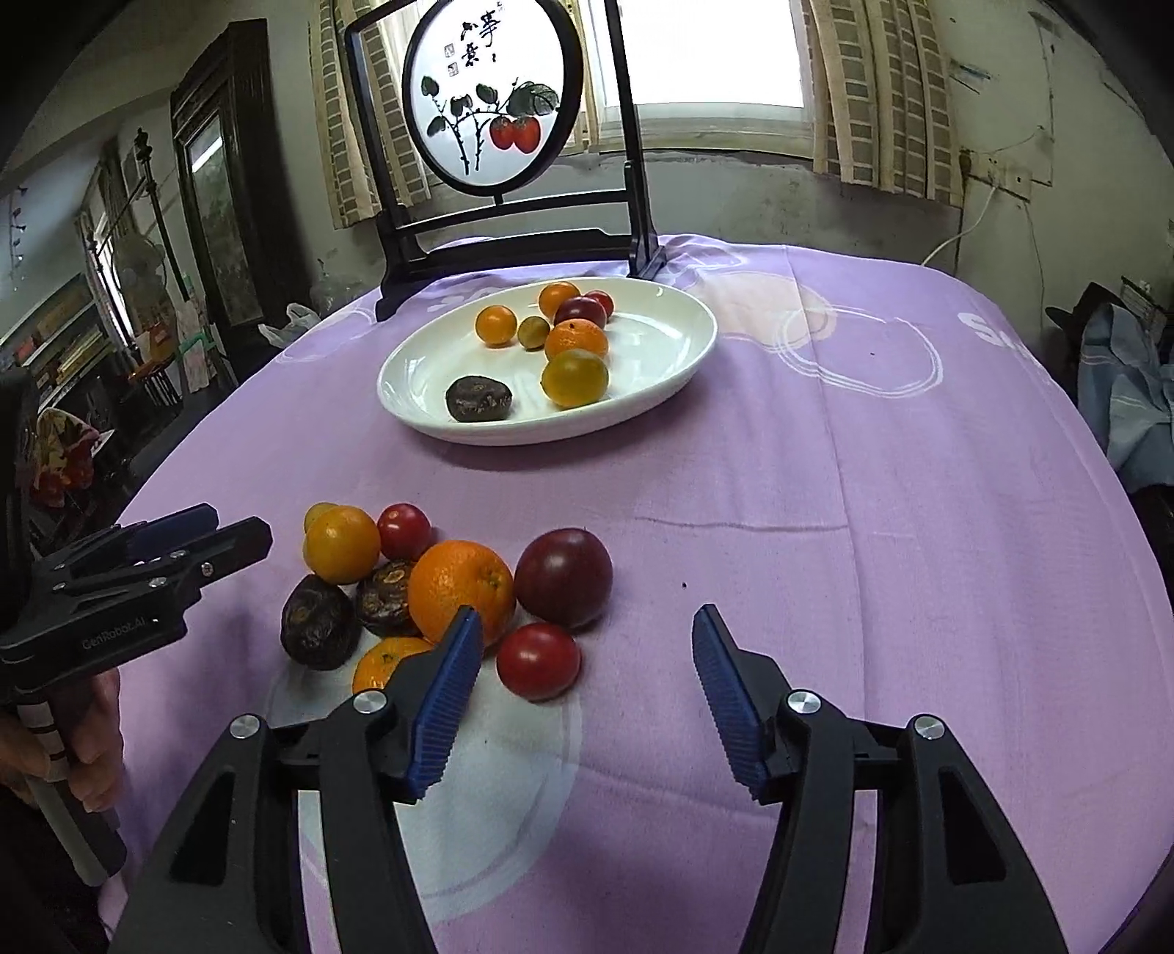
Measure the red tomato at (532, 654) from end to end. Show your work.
Actual size ~ 2.8 cm
Edges: (516, 630), (560, 693)
Size in pixels = sqrt((560 - 516)**2 + (693 - 630)**2) = 77 px
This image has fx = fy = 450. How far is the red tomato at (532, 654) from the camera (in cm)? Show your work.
Depth = focal length * actual size / size in pixels = 450 * 2.8 / 77 = 16.4 cm
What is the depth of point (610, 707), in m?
0.16
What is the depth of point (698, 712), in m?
0.15
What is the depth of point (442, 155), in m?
0.44
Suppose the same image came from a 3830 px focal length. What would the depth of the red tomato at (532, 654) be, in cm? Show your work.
Depth = focal length * actual size / size in pixels = 3830 * 2.8 / 77 = 139.3 cm
